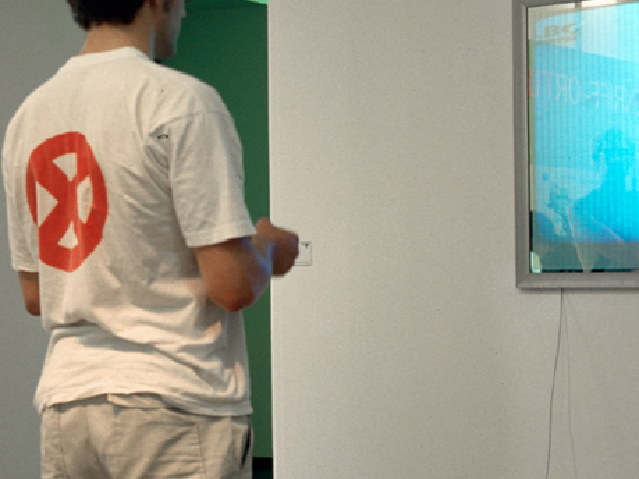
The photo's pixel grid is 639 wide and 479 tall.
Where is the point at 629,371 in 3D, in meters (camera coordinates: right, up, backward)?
(0.81, -0.34, -3.48)

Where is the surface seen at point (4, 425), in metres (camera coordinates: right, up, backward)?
(-1.16, -0.68, -4.91)

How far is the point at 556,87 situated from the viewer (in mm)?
3590

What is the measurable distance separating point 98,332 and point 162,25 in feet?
1.54

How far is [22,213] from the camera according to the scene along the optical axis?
203 centimetres

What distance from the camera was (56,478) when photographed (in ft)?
6.26

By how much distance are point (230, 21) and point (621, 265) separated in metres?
4.93

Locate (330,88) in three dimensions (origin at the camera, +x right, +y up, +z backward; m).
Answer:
(0.03, 0.45, -4.00)

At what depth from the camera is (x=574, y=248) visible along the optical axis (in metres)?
3.55

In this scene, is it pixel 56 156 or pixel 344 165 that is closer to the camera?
pixel 56 156

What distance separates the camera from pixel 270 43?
411 centimetres

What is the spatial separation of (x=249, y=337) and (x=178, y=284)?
6164 mm

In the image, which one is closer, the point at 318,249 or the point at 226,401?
the point at 226,401

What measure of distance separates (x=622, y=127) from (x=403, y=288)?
79 centimetres

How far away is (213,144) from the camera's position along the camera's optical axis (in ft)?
6.00

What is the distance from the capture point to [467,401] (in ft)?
12.3

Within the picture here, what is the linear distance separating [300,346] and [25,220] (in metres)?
2.08

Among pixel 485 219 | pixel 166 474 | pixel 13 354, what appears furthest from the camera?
pixel 13 354

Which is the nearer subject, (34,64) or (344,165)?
(344,165)

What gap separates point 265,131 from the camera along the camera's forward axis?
8.02 metres

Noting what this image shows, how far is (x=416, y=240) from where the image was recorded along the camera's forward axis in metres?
3.84

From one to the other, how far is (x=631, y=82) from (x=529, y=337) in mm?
729

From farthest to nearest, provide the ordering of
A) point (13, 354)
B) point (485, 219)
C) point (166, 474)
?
point (13, 354)
point (485, 219)
point (166, 474)
